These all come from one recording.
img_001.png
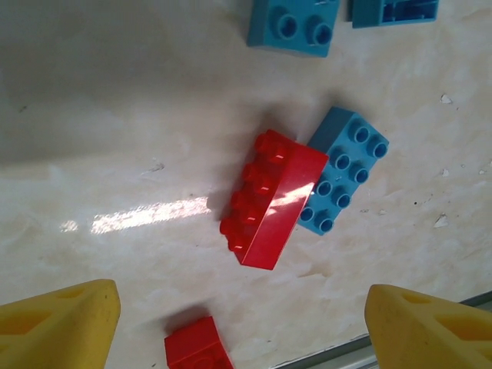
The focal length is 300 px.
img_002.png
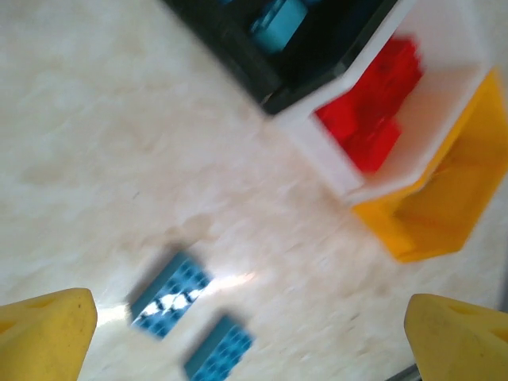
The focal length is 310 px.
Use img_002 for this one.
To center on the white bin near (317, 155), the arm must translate right.
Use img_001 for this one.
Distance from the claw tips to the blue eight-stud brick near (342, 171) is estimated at 94 mm.
